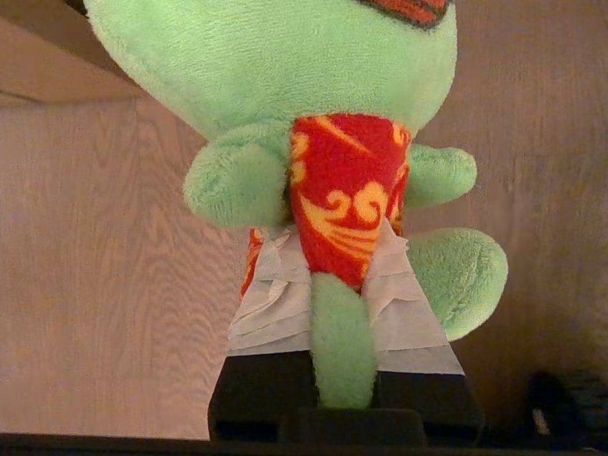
<question>Along the viewing direction, how far away is the floor @ <39, 253> (cm)? Use a full sentence.</question>
<answer>The distance from the camera to the floor @ <39, 253> comes out to 58.5 cm.</answer>
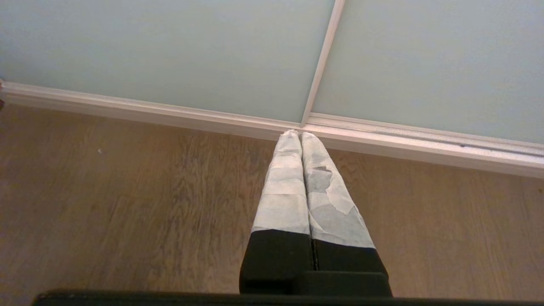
<question>Along the viewing direction, how far away is the point at <423, 169> (cm)? Use a full sentence.</question>
<answer>The distance from the camera to the point at <423, 169> comes out to 78.6 cm.</answer>
